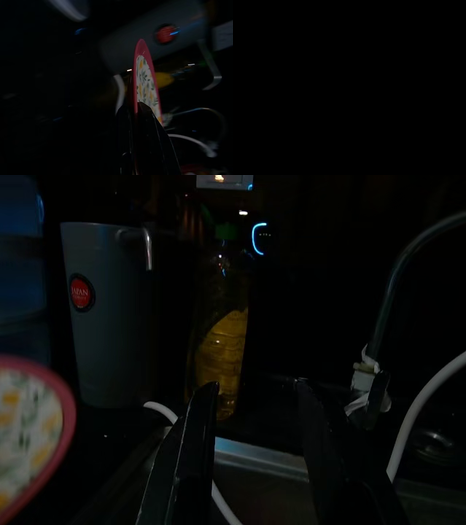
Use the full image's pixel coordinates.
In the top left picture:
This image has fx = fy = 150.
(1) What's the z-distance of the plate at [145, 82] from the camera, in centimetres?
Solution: approx. 19.1cm
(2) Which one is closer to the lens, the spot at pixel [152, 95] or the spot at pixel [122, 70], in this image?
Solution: the spot at pixel [152, 95]
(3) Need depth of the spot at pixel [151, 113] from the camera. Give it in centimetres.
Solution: approx. 8.6cm
